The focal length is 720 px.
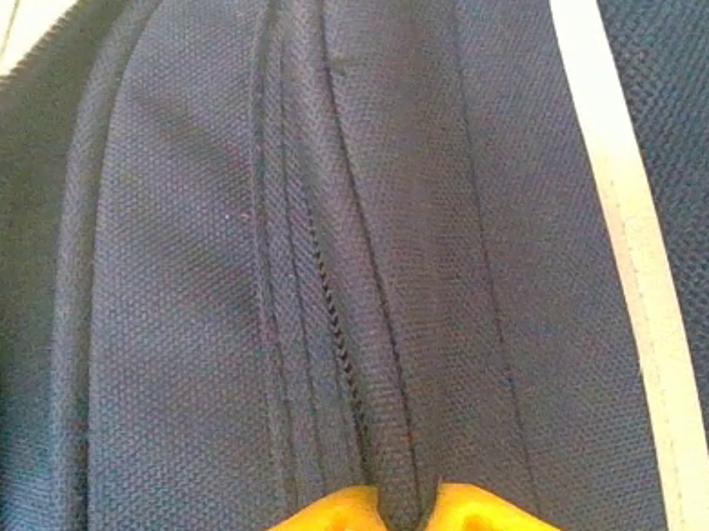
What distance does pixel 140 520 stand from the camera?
0.376 feet

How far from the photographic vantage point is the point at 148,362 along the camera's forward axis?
0.12 meters

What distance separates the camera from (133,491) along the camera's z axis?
116 mm

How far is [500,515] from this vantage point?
0.261 feet

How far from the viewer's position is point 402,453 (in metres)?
0.09

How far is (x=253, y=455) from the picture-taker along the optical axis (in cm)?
11.5

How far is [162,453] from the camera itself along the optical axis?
0.386 feet

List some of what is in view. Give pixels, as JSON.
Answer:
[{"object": "backpack", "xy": [539, 186]}]
